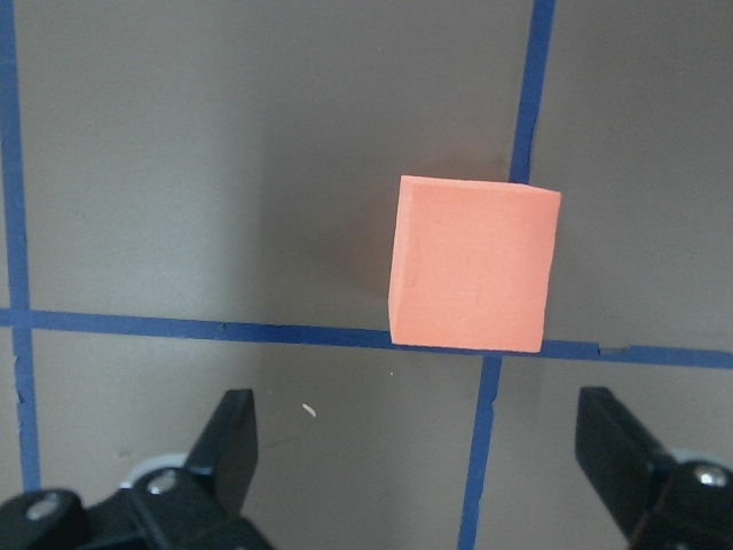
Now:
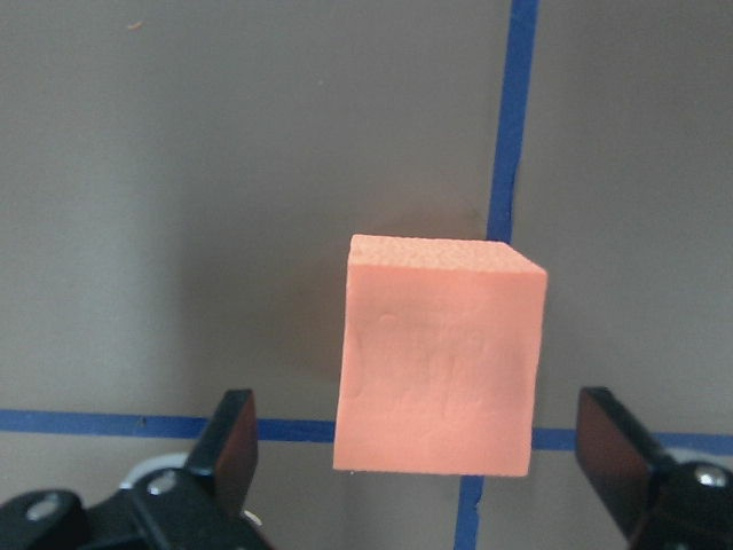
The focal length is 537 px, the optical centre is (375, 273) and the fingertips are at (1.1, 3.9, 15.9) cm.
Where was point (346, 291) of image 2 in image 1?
[398, 214]
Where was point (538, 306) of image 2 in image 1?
[554, 219]
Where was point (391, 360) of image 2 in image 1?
[439, 259]
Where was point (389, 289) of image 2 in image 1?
[441, 204]
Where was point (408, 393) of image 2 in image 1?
[451, 285]
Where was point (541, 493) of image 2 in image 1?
[545, 393]
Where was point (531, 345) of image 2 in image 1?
[547, 248]
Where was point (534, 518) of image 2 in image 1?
[539, 414]
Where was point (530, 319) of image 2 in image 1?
[548, 228]
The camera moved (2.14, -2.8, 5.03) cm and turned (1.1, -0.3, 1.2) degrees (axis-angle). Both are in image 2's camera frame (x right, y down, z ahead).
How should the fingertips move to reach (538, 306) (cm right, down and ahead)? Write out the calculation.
Match in image 1: (554, 219)
Lens distortion: small
Without the rotation = (554, 219) rotated by (-1.1, 0.3, -1.2) degrees = (556, 226)
Disparity in y = 226 - 306 = -80 px
Pixels from centre = 226 - 273 = -47 px
Depth = (focal length × move down - pixels from centre × move ahead) / disparity = (537 × (-2.8) - (-47) × 5.03) / (-80) = (-1503.6 - (-236.41)) / (-80) = -1267.19 / (-80) = 15.8 cm
Right of the camera = (x - centre x) × depth / focal length = (538 - 375) × 15.8 / 537 = 4.8 cm
Down from the camera = (y - centre y) × depth / focal length = (306 - 273) × 15.8 / 537 = 1.0 cm
Offset = (right, down, depth) - fingertips = (4.8, 1.0, 15.8) - (1.1, 3.9, 15.9) = (3.7, -2.9, -0.1) cm
Would closing now pinch that exact spot? no
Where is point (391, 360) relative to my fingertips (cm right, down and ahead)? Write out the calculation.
Match in image 1: (439, 259)
Lens distortion: small
Without the rotation = (439, 259) rotated by (-1.1, 0.3, -1.2) degrees = (442, 268)
Disparity in y = 268 - 360 = -92 px
Pixels from centre = 268 - 273 = -5 px
Depth = (focal length × move down - pixels from centre × move ahead) / disparity = (537 × (-2.8) - (-5) × 5.03) / (-92) = (-1503.6 - (-25.15)) / (-92) = -1478.45 / (-92) = 16.1 cm
Right of the camera = (x - centre x) × depth / focal length = (391 - 375) × 16.1 / 537 = 0.5 cm
Down from the camera = (y - centre y) × depth / focal length = (360 - 273) × 16.1 / 537 = 2.6 cm
Offset = (right, down, depth) - fingertips = (0.5, 2.6, 16.1) - (1.1, 3.9, 15.9) = (-0.6, -1.3, 0.2) cm
Would closing now pinch that exact spot? maybe
